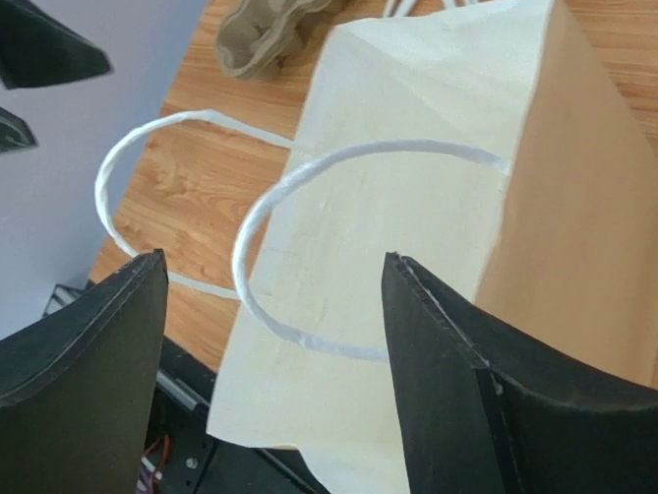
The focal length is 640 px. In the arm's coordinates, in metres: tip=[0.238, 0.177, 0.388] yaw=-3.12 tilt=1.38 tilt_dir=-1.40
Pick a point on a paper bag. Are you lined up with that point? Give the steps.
Paper bag: at (546, 240)
Going straight down, the gripper lands at: (642, 407)
Offset right in the image ≈ 0.021 m (as if seen from straight overhead; perspective puts the point's pixel left of the landing spot)
Offset up in the image ≈ 0.047 m
Image right, in the arm's axes = (cos(yaw), sin(yaw)) = (cos(-3.12), sin(-3.12)) = (-1.000, -0.022)
Image up, in the arm's axes = (-sin(yaw), cos(yaw)) = (0.022, -1.000)
Move = offset right × image right + offset up × image up = 0.021 × (-1.000, -0.022) + 0.047 × (0.022, -1.000) = (-0.020, -0.047) m
New position = tip + move = (0.238, 0.177) + (-0.020, -0.047) = (0.218, 0.130) m
Distance to move = √((-0.020)² + (-0.047)²) = 0.051 m
Lined up (within 0.02 m)? 0.051 ≥ 0.02, so no
